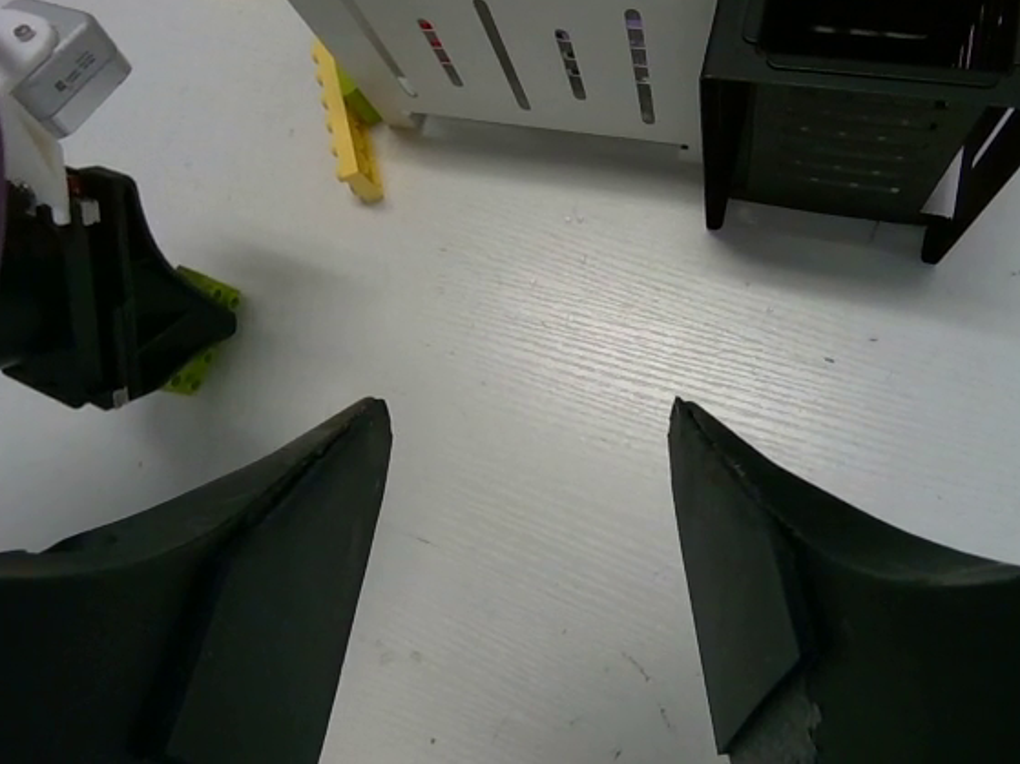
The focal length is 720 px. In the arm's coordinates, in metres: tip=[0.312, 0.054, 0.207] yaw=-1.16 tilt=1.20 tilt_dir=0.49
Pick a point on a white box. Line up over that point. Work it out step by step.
White box: pixel (524, 53)
Where the gripper would land: (632, 494)
Gap right in the image ≈ -0.031 m
Gap up in the image ≈ 0.179 m
Image right, in the arm's axes = (cos(yaw), sin(yaw)) = (cos(-1.16), sin(-1.16)) = (0.399, -0.917)
Image up, in the arm's axes = (-sin(yaw), cos(yaw)) = (0.917, 0.399)
Move = gap right × image right + gap up × image up = -0.031 × (0.399, -0.917) + 0.179 × (0.917, 0.399) = (0.152, 0.100) m
Goal = tip + move = (0.312, 0.054) + (0.152, 0.100) = (0.464, 0.154) m
Length of the move = √(0.152² + 0.100²) = 0.182 m
Lined up to begin with (within 0.02 m)? 0.182 ≥ 0.02, so no
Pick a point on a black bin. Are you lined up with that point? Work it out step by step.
Black bin: pixel (851, 144)
Where the gripper would land: (632, 494)
Gap right in the image ≈ 0.096 m
Gap up in the image ≈ 0.121 m
Image right, in the arm's axes = (cos(yaw), sin(yaw)) = (cos(-1.16), sin(-1.16)) = (0.399, -0.917)
Image up, in the arm's axes = (-sin(yaw), cos(yaw)) = (0.917, 0.399)
Move = gap right × image right + gap up × image up = 0.096 × (0.399, -0.917) + 0.121 × (0.917, 0.399) = (0.149, -0.040) m
Goal = tip + move = (0.312, 0.054) + (0.149, -0.040) = (0.461, 0.014) m
Length of the move = √(0.149² + (-0.040)²) = 0.154 m
Lined up (within 0.02 m)? 0.154 ≥ 0.02, so no
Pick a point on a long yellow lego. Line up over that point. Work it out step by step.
Long yellow lego: pixel (343, 124)
Where the gripper would land: (632, 494)
Gap right in the image ≈ -0.144 m
Gap up in the image ≈ 0.191 m
Image right, in the arm's axes = (cos(yaw), sin(yaw)) = (cos(-1.16), sin(-1.16)) = (0.399, -0.917)
Image up, in the arm's axes = (-sin(yaw), cos(yaw)) = (0.917, 0.399)
Move = gap right × image right + gap up × image up = -0.144 × (0.399, -0.917) + 0.191 × (0.917, 0.399) = (0.118, 0.208) m
Goal = tip + move = (0.312, 0.054) + (0.118, 0.208) = (0.430, 0.262) m
Length of the move = √(0.118² + 0.208²) = 0.239 m
Lined up to begin with (within 0.02 m)? 0.239 ≥ 0.02, so no
